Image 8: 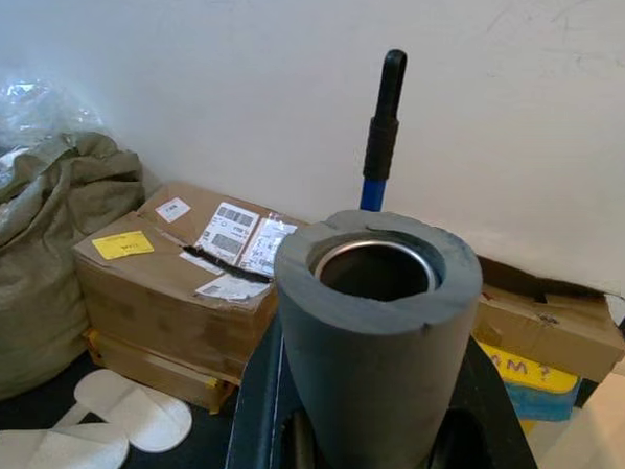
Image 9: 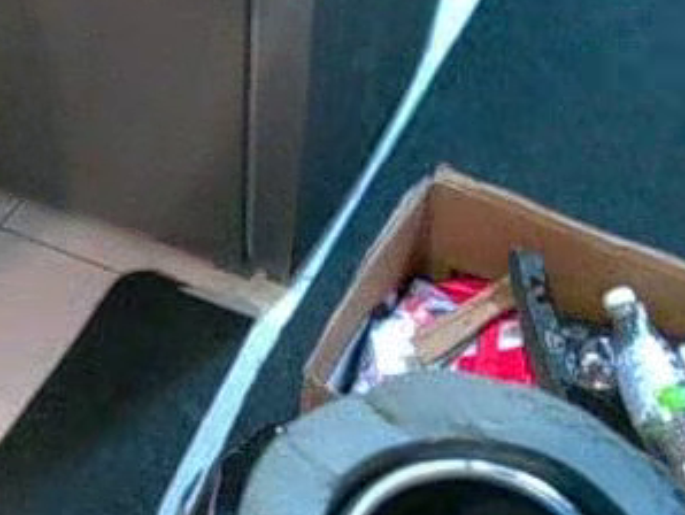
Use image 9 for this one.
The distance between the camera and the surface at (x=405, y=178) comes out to 1.243 metres.
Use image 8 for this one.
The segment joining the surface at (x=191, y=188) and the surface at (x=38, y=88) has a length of 0.405 metres.
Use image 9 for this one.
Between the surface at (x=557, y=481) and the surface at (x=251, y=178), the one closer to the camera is the surface at (x=557, y=481).
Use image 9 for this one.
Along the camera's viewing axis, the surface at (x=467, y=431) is 0.065 metres out.
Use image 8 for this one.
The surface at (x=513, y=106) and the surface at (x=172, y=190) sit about 0.731 metres from each other.
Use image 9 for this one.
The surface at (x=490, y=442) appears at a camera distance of 0.065 metres.
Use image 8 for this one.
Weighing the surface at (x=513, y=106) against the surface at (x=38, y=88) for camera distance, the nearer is the surface at (x=513, y=106).
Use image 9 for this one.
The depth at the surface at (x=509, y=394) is 0.069 metres.
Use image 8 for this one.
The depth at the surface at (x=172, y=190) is 0.991 metres.
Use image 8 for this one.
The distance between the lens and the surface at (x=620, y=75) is 0.602 metres.
